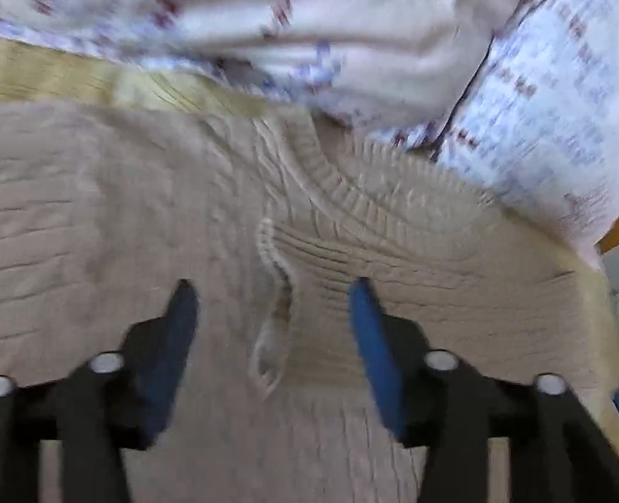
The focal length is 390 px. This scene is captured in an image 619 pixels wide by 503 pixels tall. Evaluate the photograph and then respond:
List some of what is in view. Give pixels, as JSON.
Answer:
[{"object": "beige cable-knit sweater", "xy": [26, 224]}]

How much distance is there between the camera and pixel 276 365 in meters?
0.165

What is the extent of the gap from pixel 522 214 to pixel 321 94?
0.268 metres

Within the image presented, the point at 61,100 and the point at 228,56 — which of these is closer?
the point at 61,100

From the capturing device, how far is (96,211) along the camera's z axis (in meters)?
0.139

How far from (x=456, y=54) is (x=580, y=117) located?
0.163 meters

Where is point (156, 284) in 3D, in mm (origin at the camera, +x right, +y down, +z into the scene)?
(-60, 14, 146)

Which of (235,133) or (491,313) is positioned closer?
(235,133)

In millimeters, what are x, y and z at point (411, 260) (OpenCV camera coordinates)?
(66, 7, 246)

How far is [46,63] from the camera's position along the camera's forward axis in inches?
6.13

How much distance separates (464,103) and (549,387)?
27.5cm

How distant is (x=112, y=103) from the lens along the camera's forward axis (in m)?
0.173

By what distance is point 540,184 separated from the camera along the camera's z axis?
12.56 inches

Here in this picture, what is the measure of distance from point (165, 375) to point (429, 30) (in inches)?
9.08

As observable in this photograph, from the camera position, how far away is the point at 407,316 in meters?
0.225

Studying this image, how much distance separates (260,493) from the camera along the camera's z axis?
0.137 meters

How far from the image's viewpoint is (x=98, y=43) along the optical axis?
163 millimetres

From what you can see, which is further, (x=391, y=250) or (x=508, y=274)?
(x=508, y=274)
